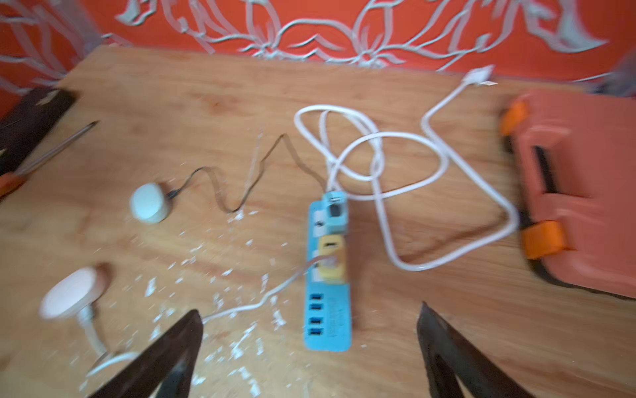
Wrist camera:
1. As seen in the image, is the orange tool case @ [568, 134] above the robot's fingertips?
yes
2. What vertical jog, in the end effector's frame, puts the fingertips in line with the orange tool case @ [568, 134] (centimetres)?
2.2 up
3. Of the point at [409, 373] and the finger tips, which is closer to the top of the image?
the finger tips
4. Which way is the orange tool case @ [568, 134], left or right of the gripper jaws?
right
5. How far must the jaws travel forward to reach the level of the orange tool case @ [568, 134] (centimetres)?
23.7
